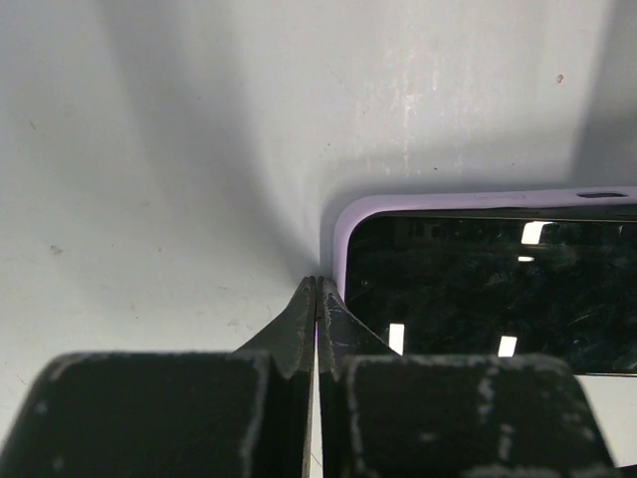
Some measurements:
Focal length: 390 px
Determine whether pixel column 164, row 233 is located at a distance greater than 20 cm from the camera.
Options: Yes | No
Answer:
No
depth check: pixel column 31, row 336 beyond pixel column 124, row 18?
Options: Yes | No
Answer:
Yes
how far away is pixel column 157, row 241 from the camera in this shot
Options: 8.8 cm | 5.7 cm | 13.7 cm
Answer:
13.7 cm
